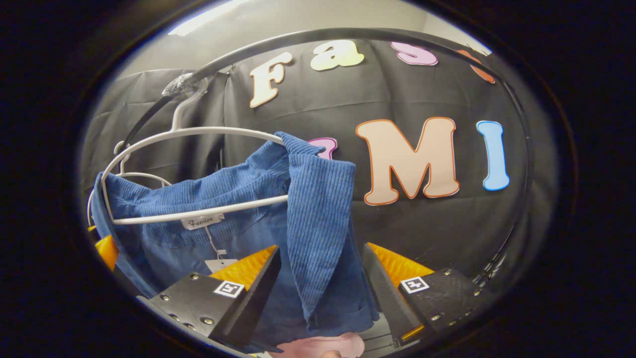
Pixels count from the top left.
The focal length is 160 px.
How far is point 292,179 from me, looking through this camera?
15.0 cm
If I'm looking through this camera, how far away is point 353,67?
44.8 cm
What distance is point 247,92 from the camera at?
59.5 cm
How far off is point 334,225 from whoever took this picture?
14.5 cm
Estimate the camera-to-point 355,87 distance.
45.8 cm
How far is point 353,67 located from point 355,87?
11.9 cm
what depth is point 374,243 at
50.1 cm
